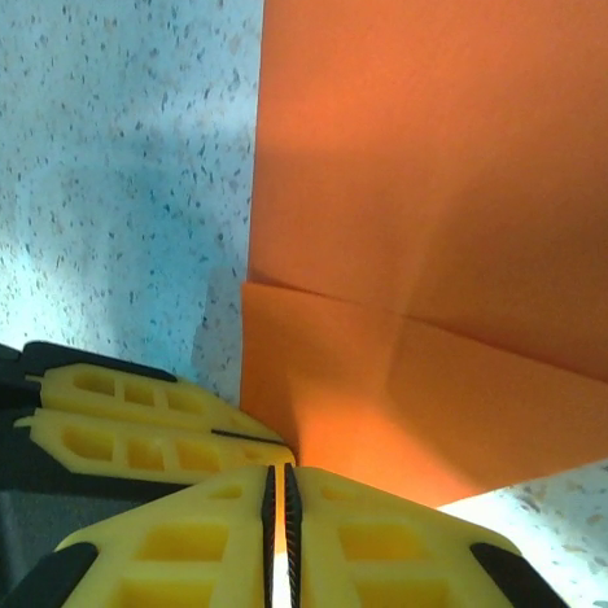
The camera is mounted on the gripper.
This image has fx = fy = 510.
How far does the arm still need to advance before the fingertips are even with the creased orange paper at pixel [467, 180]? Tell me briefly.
Around 2.4 cm to go.

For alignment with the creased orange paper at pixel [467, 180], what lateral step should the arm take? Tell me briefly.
About 3.4 cm right.

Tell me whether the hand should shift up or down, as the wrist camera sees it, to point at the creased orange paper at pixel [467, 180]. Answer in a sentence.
The gripper should go up.

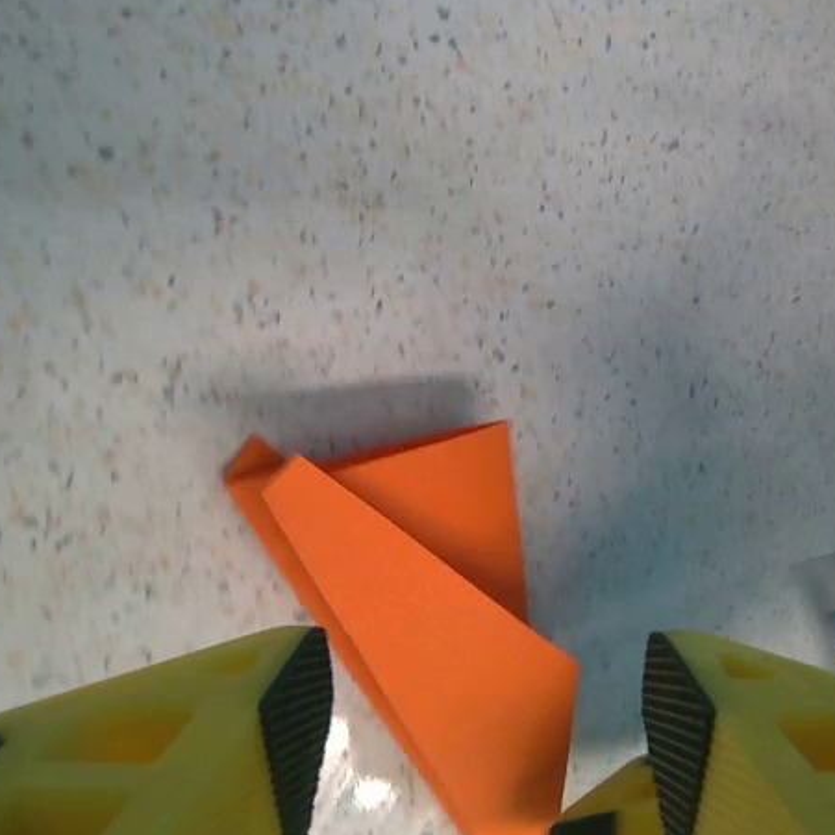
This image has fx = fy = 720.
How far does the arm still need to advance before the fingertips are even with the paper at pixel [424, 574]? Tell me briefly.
Around 7.5 cm to go.

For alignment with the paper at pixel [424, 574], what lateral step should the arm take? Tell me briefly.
About 1.6 cm left.

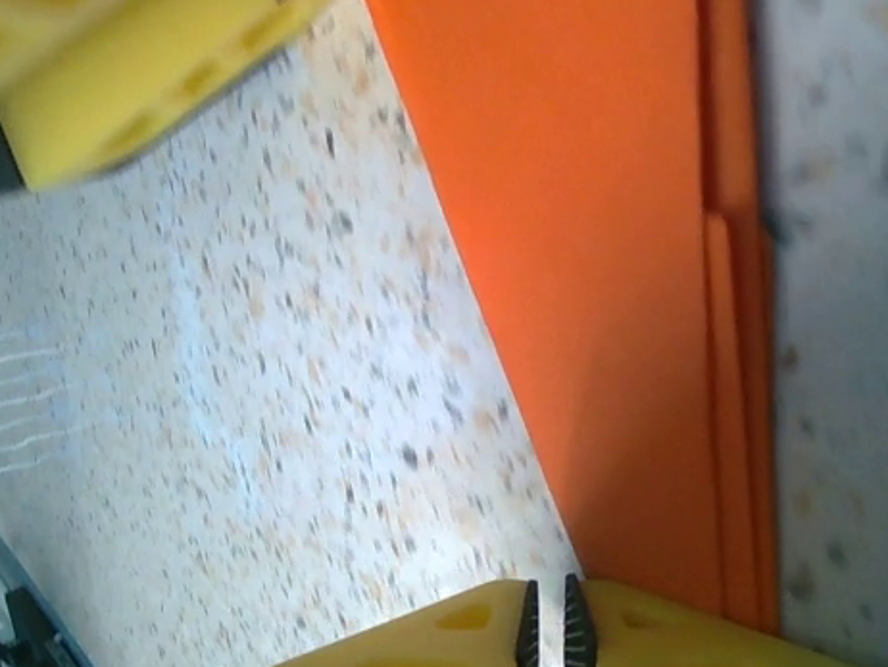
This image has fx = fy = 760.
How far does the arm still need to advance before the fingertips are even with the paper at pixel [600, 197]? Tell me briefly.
Around 0.5 cm to go.

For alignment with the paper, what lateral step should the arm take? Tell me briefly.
About 0.4 cm right.

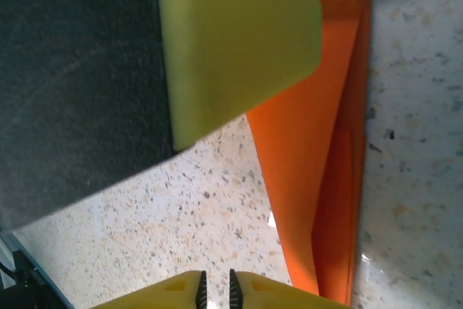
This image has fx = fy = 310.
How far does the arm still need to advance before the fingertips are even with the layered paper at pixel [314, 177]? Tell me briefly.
Around 2.4 cm to go.

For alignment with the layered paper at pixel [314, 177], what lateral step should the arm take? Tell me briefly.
About 3.3 cm right.

